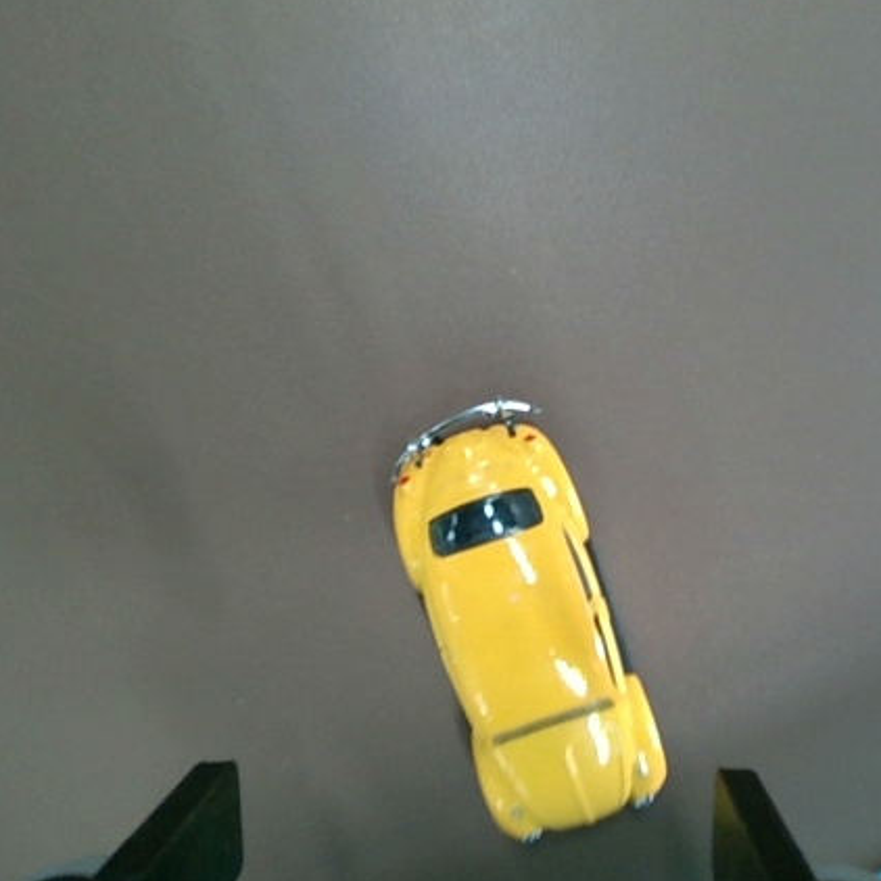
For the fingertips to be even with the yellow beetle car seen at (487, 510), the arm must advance 3.0 centimetres.
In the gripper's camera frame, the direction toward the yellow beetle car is up.
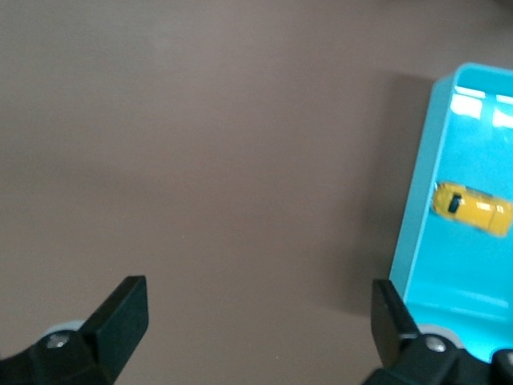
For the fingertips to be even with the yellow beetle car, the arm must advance 30.4 centimetres.
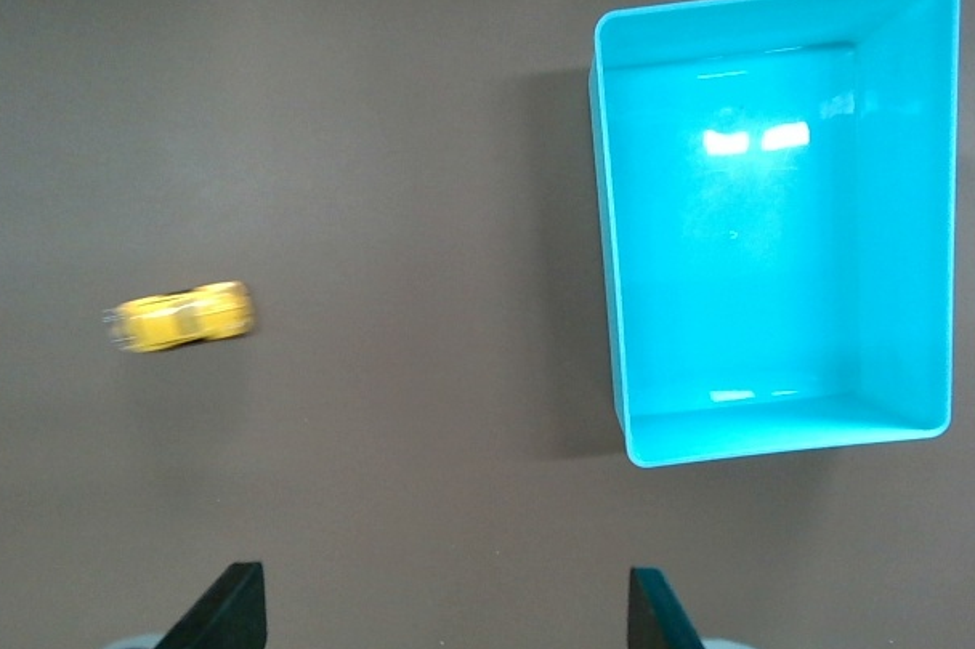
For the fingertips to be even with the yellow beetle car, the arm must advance 38.2 centimetres.
